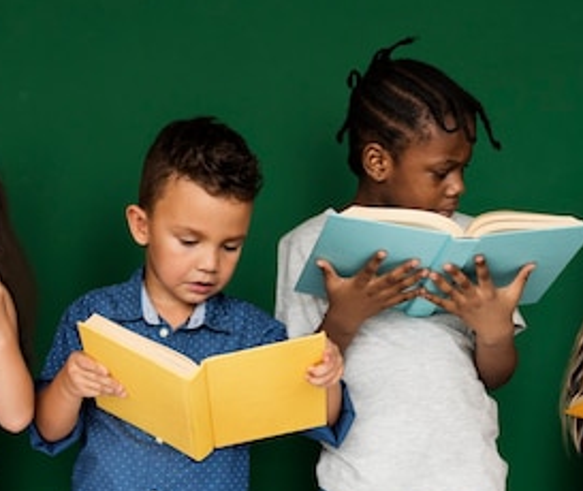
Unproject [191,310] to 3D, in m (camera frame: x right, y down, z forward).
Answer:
(-0.16, 0.11, 2.24)

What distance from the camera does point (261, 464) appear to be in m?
2.79

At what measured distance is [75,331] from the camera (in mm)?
2245

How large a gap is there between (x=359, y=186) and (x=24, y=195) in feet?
2.24

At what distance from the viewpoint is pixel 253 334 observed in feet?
7.38

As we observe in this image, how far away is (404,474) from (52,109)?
1.02 m

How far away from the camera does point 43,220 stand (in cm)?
272

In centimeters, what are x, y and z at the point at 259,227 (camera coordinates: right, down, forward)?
(-6, -4, 276)

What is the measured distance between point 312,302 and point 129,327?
12.8 inches

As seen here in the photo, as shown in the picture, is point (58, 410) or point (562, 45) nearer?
point (58, 410)

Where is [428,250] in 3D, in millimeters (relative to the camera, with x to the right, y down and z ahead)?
(210, 7, 2137)

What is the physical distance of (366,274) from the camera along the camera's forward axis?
2162 mm

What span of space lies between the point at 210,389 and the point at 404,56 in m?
1.06

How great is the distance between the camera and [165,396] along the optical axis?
6.52ft

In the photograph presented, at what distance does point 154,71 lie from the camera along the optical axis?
273 cm

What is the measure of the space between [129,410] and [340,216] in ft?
1.44

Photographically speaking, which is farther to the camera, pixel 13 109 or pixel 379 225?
pixel 13 109

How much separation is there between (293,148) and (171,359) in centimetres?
91

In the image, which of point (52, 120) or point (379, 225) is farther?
point (52, 120)

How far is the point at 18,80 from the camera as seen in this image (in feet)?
8.85

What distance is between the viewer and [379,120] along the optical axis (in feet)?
7.83
